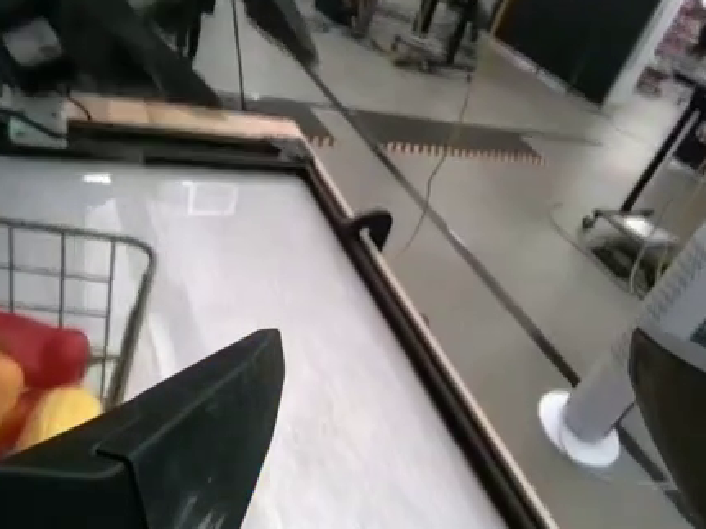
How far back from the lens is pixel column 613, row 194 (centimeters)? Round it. 377 centimeters
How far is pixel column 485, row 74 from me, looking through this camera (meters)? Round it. 5.23 meters
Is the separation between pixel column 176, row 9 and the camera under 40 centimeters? yes
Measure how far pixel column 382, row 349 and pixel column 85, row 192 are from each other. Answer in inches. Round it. 14 inches
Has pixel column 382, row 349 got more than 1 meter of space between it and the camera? no
